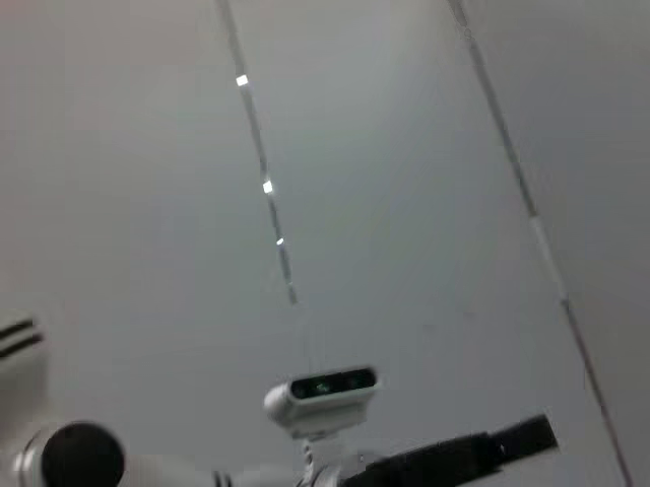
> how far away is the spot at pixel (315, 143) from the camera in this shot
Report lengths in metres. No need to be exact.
Roughly 0.98 m
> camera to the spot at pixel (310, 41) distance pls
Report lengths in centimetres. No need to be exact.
Roughly 104 cm
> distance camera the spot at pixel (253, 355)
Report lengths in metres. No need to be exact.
Roughly 0.86 m
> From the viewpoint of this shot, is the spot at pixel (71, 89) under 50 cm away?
No
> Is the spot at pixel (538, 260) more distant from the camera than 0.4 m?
Yes
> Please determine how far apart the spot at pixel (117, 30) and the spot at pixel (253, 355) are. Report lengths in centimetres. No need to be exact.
Roughly 57 cm
